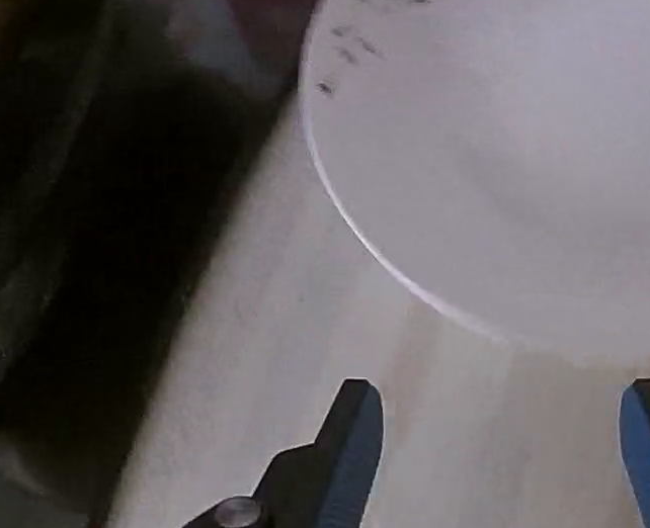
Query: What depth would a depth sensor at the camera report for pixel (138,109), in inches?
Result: 9.5 in
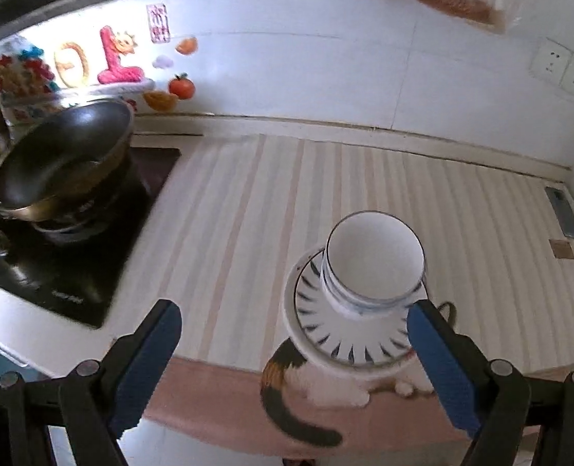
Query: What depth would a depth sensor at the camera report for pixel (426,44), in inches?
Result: 17.9 in
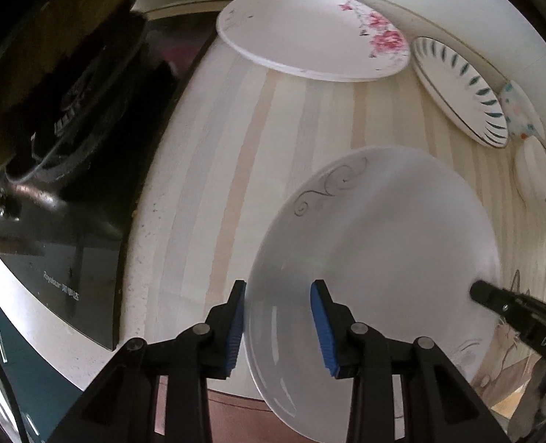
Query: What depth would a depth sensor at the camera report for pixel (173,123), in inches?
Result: 5.5 in
